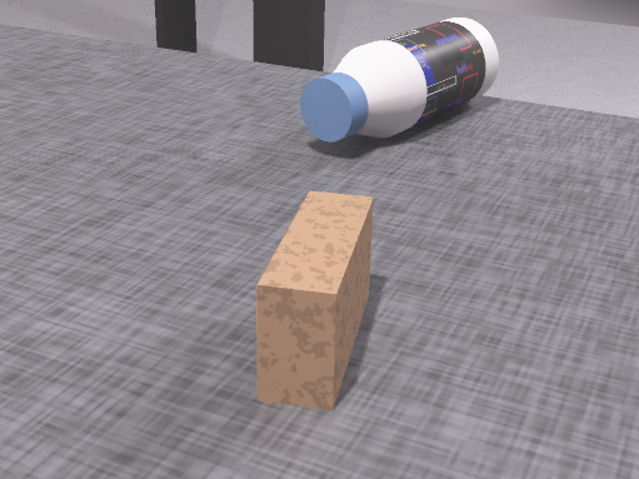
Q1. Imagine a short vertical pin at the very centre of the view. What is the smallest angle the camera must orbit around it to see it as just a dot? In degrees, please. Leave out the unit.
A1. 64

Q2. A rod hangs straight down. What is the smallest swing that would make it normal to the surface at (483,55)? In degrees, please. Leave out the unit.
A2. 68

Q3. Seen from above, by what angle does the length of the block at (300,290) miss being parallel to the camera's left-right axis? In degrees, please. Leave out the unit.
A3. 79

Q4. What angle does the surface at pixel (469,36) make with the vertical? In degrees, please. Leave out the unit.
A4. 52

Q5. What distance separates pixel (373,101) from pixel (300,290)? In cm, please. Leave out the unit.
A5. 20.2

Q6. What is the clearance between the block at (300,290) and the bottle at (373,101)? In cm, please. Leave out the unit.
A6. 12.0

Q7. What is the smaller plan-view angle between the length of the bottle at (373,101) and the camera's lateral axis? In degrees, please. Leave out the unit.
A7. 52

